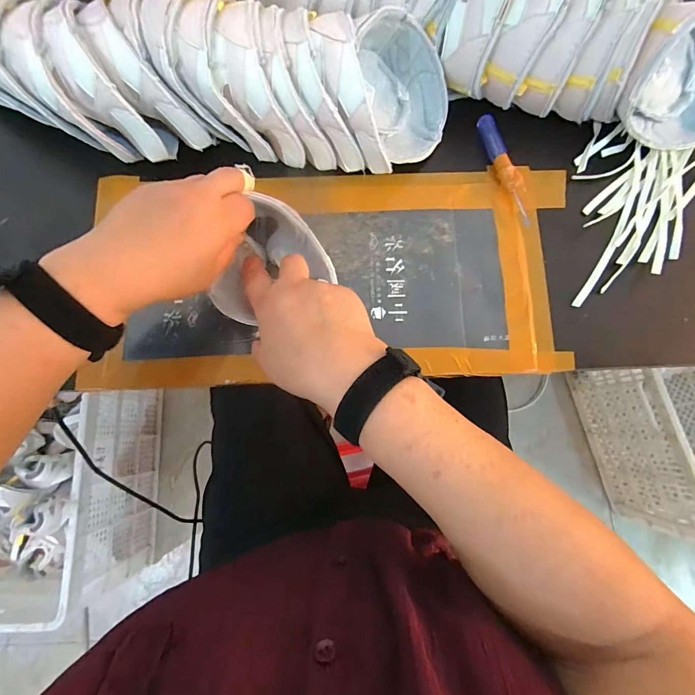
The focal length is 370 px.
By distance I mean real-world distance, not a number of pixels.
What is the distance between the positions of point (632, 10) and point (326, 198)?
0.290 m

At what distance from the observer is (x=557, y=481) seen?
102.1cm

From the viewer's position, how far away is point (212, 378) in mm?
334

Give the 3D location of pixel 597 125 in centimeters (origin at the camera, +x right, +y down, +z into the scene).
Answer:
(25.8, -22.8, 37.9)

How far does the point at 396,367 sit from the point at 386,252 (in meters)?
0.158

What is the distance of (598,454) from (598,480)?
71mm

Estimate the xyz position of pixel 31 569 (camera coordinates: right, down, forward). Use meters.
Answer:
(-0.725, 0.509, 0.844)

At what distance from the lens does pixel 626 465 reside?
3.210ft

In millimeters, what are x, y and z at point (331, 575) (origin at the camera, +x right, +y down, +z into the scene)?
(-11, 158, 256)

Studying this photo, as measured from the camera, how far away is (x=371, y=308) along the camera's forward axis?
1.121 feet

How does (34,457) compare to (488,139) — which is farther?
(34,457)

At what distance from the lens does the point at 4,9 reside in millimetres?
295

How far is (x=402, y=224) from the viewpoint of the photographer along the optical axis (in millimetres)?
361

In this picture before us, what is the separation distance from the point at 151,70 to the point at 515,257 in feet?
1.156

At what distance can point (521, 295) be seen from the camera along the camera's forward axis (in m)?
0.341

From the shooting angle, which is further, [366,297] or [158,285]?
[366,297]

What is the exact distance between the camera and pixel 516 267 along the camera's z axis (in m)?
0.348

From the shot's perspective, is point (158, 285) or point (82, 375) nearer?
point (158, 285)

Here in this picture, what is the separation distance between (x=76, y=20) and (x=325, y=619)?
0.472m

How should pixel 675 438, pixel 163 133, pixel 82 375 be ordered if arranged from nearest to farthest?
pixel 82 375
pixel 163 133
pixel 675 438

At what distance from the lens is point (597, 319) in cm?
33.4

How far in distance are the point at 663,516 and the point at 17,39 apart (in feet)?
4.305

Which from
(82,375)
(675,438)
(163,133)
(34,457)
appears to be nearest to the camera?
(82,375)
